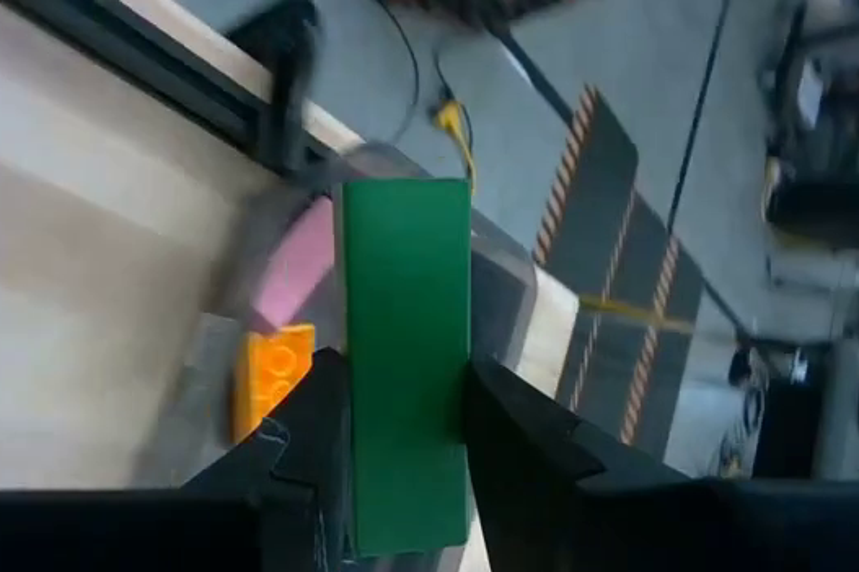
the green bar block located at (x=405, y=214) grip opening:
21mm.
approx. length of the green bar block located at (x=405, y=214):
70mm.
